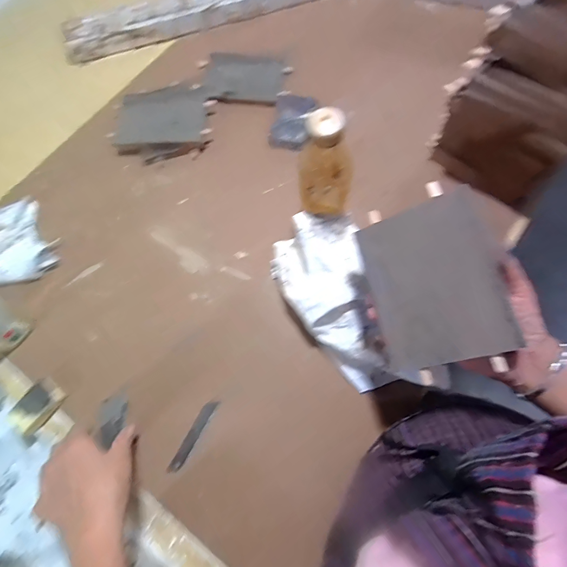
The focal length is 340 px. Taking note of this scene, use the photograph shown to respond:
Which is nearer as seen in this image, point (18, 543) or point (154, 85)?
point (18, 543)

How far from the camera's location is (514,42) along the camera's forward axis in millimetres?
390

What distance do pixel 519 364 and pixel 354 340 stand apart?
18.0 cm

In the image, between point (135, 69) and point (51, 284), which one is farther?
point (135, 69)

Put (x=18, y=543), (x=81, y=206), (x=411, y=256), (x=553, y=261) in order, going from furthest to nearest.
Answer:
(x=553, y=261), (x=81, y=206), (x=18, y=543), (x=411, y=256)

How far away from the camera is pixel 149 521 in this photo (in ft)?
1.407

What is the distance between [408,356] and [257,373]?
293mm

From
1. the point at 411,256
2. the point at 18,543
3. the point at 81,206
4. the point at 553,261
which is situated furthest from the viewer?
the point at 553,261

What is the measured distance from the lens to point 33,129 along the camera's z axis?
0.780 meters

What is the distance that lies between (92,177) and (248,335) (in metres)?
0.444

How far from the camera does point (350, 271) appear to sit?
0.431 meters

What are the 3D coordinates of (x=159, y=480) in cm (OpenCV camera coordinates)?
(-16.0, 25.4, 43.8)

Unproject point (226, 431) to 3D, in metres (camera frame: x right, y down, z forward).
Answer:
(-0.086, 0.222, 0.509)

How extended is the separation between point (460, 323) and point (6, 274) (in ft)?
2.118

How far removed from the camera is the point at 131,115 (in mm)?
579

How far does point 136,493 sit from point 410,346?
15.69 inches

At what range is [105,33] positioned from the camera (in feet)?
2.268

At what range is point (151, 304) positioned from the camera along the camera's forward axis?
1.789 ft

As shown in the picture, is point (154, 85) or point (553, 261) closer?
point (154, 85)

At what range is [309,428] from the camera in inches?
21.80

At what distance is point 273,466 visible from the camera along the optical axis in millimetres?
513

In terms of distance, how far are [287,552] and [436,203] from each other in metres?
0.473

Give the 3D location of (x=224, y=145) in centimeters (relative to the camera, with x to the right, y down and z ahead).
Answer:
(-10.4, -24.4, 59.7)
